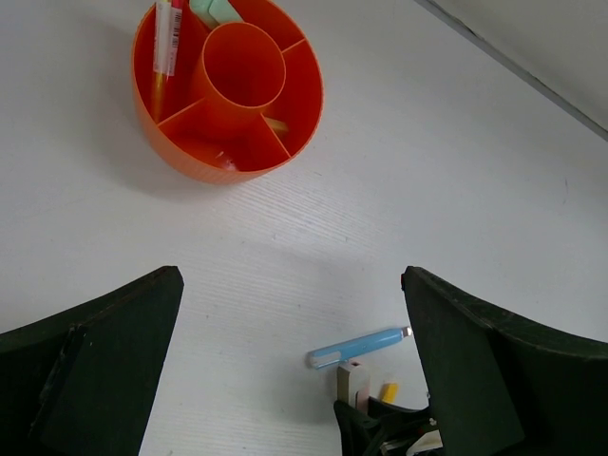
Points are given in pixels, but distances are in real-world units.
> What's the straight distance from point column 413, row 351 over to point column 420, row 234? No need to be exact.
148 millimetres
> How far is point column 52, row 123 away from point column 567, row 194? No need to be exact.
718 millimetres
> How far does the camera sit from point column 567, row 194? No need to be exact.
614 millimetres
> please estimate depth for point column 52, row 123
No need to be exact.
312 millimetres
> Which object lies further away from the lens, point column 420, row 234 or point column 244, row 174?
Point column 420, row 234
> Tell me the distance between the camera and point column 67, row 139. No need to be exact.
316 millimetres
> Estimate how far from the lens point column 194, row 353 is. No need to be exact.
356 millimetres
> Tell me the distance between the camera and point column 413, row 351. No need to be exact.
468 millimetres
